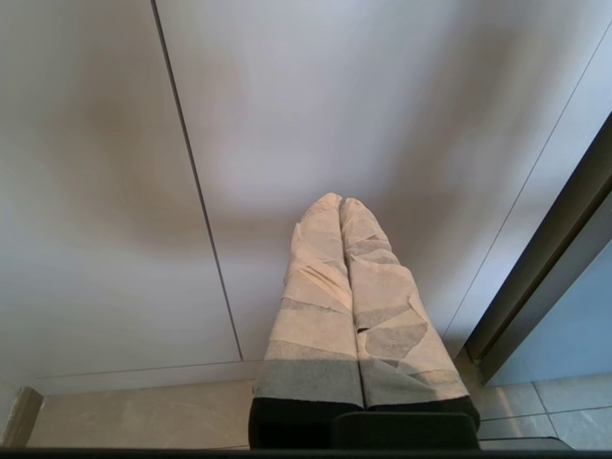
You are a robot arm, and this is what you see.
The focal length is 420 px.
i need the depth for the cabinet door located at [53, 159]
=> It's about 447 millimetres away.
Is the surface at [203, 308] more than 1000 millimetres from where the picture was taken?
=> no
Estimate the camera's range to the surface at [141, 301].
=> About 678 millimetres from the camera.
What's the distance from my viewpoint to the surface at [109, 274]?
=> Around 611 millimetres.
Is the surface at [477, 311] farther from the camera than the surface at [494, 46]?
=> yes
